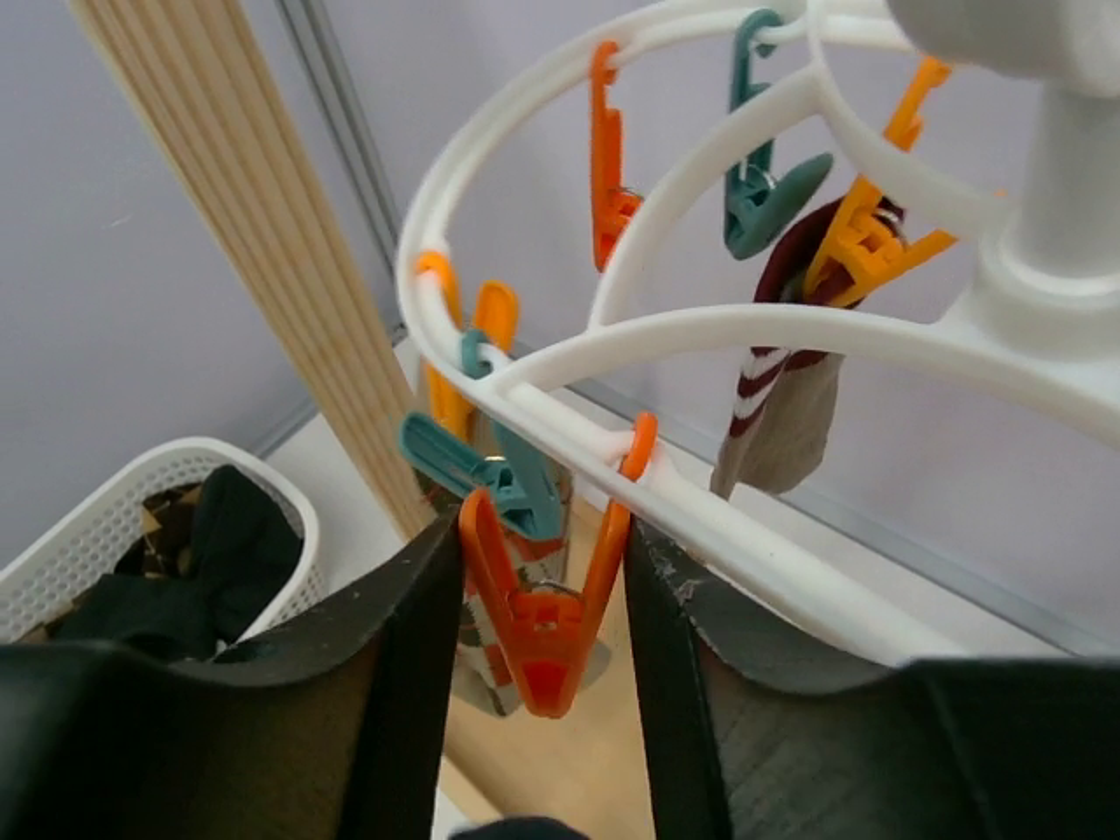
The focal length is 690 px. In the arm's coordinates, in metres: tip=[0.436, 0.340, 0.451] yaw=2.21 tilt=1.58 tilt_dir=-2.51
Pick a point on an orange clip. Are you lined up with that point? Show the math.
Orange clip: at (546, 625)
Spot straight below the gripper: (542, 518)
Error right in the image ≈ 0.000 m
Error up in the image ≈ -0.021 m
Image right, in the arm's axes = (cos(yaw), sin(yaw)) = (cos(2.21), sin(2.21)) = (-0.597, 0.803)
Image up, in the arm's axes = (-sin(yaw), cos(yaw)) = (-0.803, -0.597)
Move = error right * image right + error up * image up = 0.000 * (-0.597, 0.803) + (-0.021) * (-0.803, -0.597) = (0.017, 0.013) m
Target = tip + move = (0.436, 0.340) + (0.017, 0.013) = (0.453, 0.353) m
Distance to move = sqrt(0.017^2 + 0.013^2) = 0.021 m
Lined up (within 0.02 m)? 0.021 >= 0.02, so no
